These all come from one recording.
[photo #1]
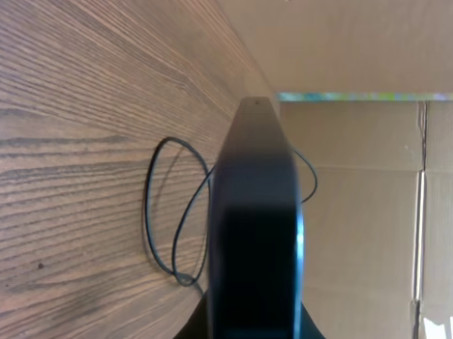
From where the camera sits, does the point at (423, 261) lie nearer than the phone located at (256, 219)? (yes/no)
No
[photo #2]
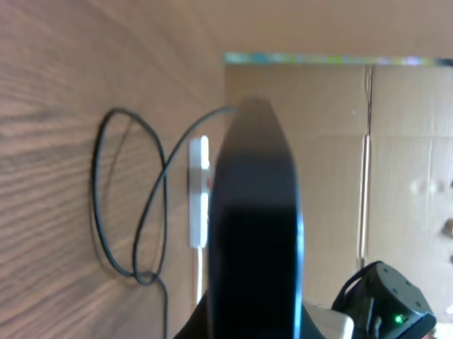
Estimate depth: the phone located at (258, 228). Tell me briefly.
Looks like 4.9 cm.
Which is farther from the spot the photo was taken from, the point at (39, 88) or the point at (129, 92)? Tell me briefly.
My answer is the point at (129, 92).
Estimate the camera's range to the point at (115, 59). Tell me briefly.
That's 31.5 cm.
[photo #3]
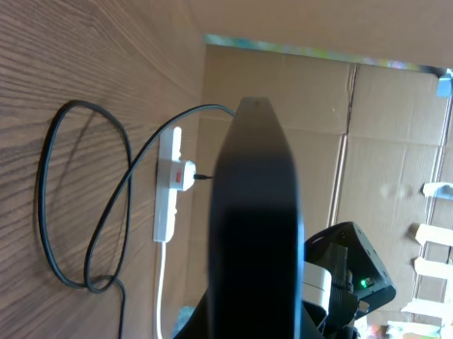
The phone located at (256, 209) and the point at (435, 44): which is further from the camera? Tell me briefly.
The point at (435, 44), I'd say.
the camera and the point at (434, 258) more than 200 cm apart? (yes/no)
No
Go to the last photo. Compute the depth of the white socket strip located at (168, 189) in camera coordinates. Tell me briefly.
Roughly 56.0 cm from the viewpoint.
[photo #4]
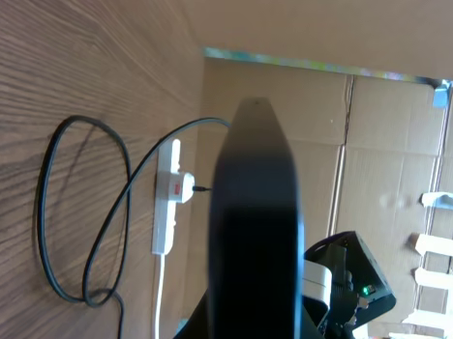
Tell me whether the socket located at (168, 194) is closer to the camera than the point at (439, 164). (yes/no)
Yes
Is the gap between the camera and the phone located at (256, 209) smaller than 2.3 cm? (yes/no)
No
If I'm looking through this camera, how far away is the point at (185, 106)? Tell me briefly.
72.5 cm.
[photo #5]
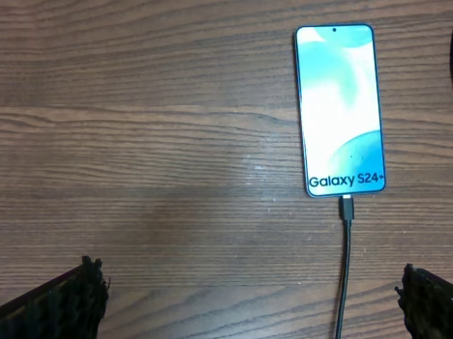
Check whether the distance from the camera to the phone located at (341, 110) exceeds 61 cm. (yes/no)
No
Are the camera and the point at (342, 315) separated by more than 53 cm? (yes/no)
No
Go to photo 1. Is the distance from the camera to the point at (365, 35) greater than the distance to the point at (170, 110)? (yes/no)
Yes
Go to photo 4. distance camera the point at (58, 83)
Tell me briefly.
Roughly 25.5 cm.
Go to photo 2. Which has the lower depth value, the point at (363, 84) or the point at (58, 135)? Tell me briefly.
The point at (58, 135), it seems.
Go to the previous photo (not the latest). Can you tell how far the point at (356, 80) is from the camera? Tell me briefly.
The depth is 92.1 cm.
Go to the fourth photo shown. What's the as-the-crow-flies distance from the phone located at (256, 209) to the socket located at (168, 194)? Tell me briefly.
Roughly 51.0 cm.
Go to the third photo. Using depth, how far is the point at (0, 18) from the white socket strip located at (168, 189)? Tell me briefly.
Roughly 38.8 cm in a straight line.
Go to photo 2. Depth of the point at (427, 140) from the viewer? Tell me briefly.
91.2 cm, roughly.
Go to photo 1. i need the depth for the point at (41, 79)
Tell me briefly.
Depth: 23.6 cm.
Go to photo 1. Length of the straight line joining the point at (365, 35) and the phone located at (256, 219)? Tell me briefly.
Straight line: 65.5 cm.
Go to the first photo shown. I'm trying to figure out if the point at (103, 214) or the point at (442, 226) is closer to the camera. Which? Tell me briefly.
Pretty sure it's the point at (103, 214).
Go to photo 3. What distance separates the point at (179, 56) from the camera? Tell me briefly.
I'd say 62.0 cm.
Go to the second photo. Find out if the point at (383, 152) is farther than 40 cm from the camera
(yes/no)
Yes
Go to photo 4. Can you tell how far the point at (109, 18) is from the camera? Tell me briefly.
32.6 cm or so.
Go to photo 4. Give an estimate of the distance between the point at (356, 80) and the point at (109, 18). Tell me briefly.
About 79.3 cm.
